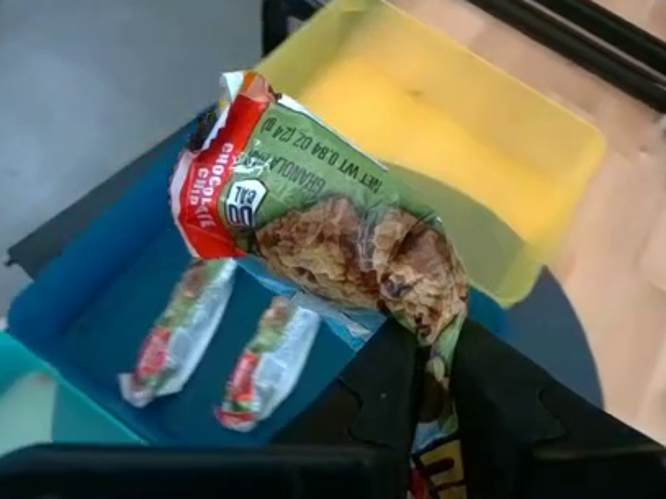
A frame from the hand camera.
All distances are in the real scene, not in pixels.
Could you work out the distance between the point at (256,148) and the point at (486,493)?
2.7 inches.

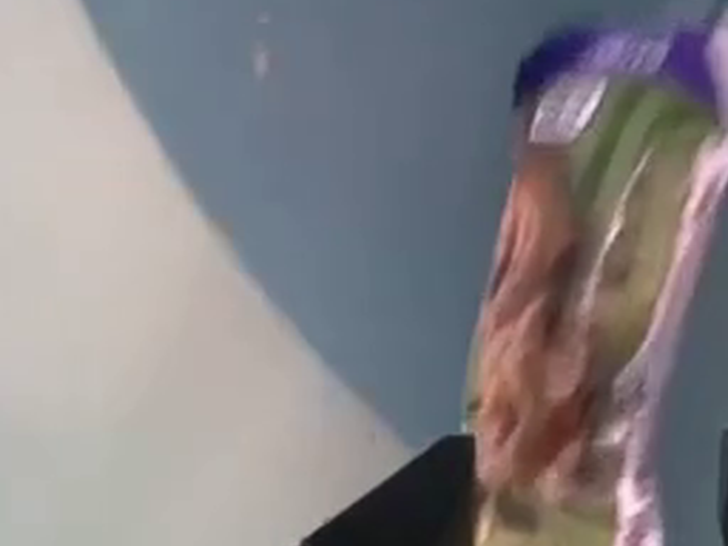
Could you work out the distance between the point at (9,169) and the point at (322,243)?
1.9 inches.

